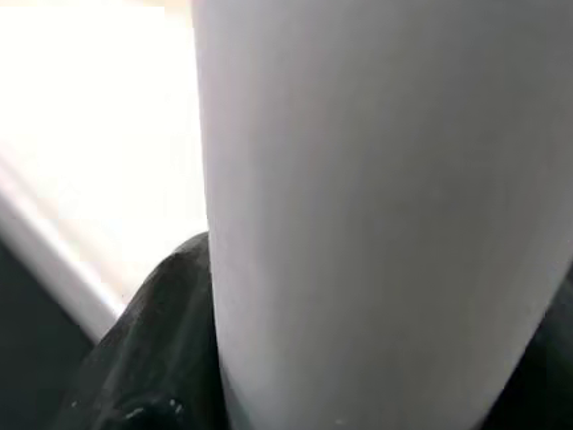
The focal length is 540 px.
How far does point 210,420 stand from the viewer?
63 millimetres

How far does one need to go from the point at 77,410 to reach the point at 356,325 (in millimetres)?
31

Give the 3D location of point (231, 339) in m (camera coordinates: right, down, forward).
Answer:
(-0.006, 0.014, 0.060)

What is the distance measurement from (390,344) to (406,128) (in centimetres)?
2.1

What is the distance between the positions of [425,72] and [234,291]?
0.095ft

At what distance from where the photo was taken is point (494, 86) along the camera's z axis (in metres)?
0.048

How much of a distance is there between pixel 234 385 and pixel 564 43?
0.163 feet

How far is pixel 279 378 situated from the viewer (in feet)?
0.190

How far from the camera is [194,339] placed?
62 mm

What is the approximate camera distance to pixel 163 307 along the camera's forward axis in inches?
2.50

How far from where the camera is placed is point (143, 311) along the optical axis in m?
0.064

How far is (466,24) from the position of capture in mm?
45

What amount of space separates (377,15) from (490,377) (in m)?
0.039

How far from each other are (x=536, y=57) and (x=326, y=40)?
0.73 inches

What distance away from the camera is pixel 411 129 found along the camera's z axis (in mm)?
51

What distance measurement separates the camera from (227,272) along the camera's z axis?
0.057 m

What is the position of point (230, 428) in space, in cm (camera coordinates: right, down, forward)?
(-0.7, 2.6, 6.8)

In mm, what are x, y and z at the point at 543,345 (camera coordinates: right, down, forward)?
(28, 14, 59)
